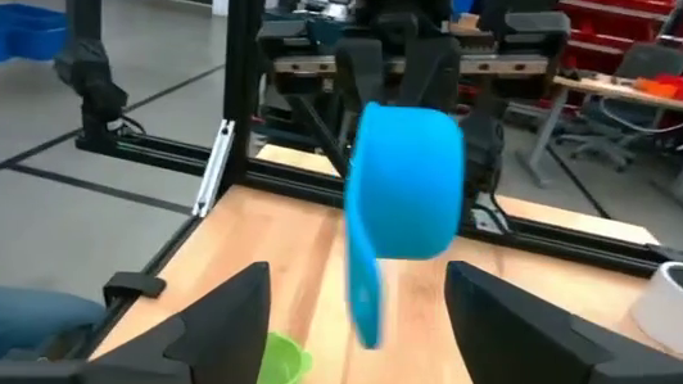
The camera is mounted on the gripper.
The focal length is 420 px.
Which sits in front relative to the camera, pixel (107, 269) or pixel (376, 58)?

It looks like pixel (376, 58) is nearer.

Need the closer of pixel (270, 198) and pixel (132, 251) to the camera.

Closer: pixel (270, 198)

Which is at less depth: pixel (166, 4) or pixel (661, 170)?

The closer one is pixel (661, 170).

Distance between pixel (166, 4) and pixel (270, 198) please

About 6.07 metres, straight-line.

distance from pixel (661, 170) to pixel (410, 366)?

It's about 4.05 metres.

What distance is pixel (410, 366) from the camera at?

That's 0.41 metres.

